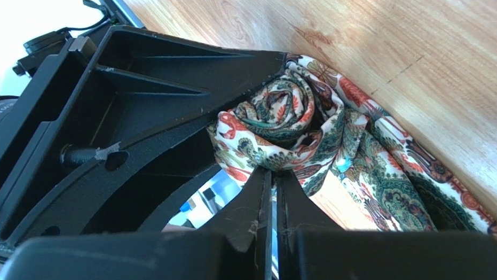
Range to the small roll at (283, 114)?
A) 13.5 centimetres
B) 7.6 centimetres
=> A
So how far away from us is the spot at (438, 204) in this picture?
A) 11.7 centimetres
B) 19.0 centimetres
C) 30.9 centimetres
=> A
Is the spot at (254, 28) in excess of 9.9 centimetres from the lens?
A) No
B) Yes
=> B
camera to the spot at (352, 7) distance pls
A) 10.7 centimetres
B) 22.6 centimetres
=> A
